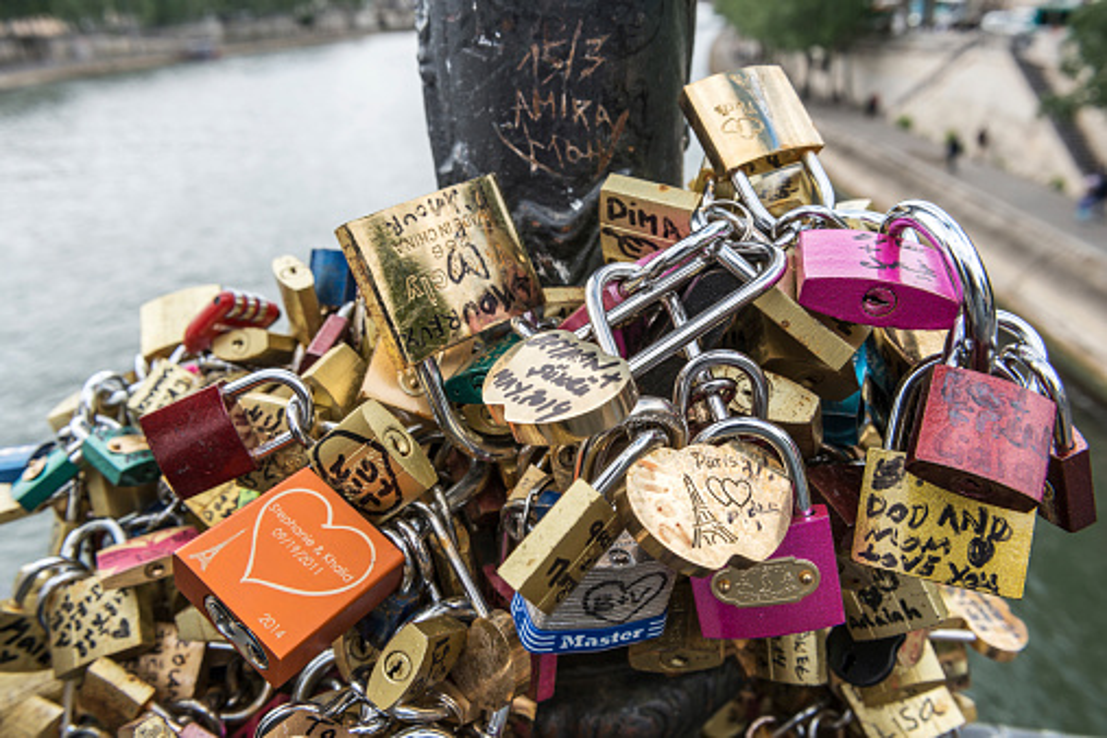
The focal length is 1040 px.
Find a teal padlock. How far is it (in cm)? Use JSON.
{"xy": [121, 457], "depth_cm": 36.4}
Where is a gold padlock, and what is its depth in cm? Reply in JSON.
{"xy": [439, 269], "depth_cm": 31.4}
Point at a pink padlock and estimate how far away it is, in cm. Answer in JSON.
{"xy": [780, 575], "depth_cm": 28.6}
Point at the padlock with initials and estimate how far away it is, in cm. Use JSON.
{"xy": [289, 575], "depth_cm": 29.6}
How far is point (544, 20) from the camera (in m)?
0.338
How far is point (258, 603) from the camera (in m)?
0.291
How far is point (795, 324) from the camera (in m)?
0.308
